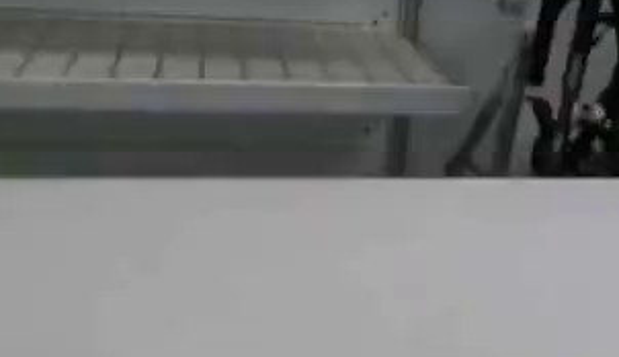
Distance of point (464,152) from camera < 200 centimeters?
yes
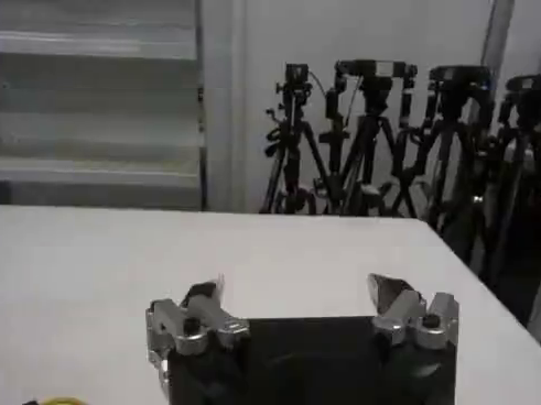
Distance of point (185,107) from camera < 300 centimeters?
yes
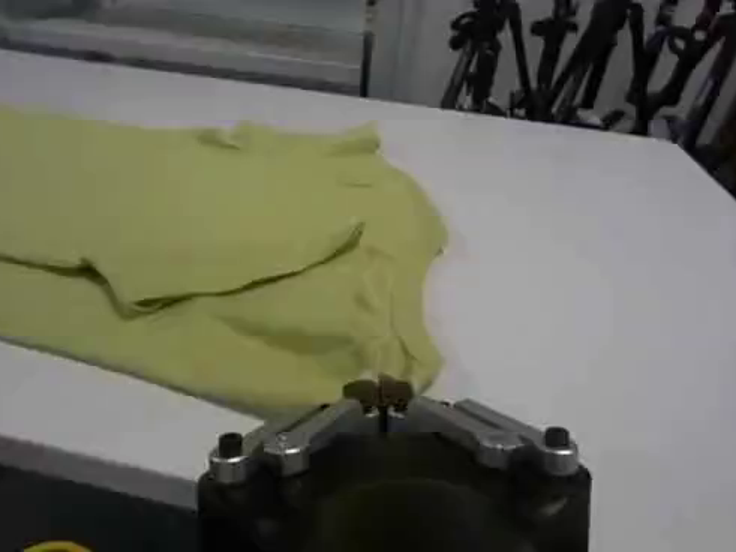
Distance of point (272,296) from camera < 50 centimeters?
yes
